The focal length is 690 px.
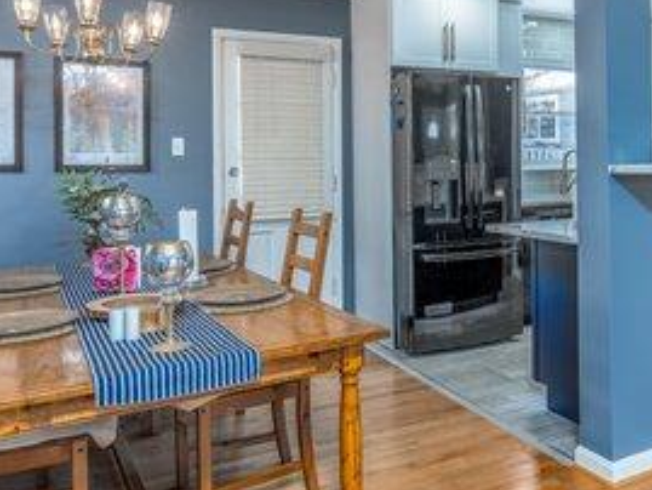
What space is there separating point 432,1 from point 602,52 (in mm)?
2087

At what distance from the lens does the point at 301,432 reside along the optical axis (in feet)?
8.74

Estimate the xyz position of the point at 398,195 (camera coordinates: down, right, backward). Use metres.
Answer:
(-0.32, 0.47, -4.33)

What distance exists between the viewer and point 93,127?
4.31 metres

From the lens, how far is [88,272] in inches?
128

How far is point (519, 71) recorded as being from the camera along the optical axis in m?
4.79

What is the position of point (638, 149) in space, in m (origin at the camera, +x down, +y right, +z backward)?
(-0.37, 1.21, -2.50)

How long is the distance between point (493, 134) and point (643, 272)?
6.61 ft

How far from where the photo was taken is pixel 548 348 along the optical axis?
321 centimetres

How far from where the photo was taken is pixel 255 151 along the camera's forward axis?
4.69 meters

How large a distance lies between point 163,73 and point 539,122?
9.56 ft

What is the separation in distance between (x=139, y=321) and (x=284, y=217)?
110 inches

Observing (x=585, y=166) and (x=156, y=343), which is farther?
(x=585, y=166)

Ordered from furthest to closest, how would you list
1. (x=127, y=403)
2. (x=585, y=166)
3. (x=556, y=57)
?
(x=556, y=57)
(x=585, y=166)
(x=127, y=403)

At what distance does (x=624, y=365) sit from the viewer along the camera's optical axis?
8.44 feet

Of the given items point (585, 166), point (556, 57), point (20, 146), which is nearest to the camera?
point (585, 166)

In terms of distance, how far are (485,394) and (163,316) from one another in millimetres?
2103

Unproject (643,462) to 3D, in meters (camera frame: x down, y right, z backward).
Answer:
(0.84, 1.24, -2.64)

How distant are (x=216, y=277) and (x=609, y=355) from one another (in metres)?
1.61

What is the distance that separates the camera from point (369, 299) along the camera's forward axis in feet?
15.8

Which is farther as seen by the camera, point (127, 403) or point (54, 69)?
point (54, 69)

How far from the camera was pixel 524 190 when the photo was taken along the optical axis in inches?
211

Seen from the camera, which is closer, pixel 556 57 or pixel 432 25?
pixel 432 25
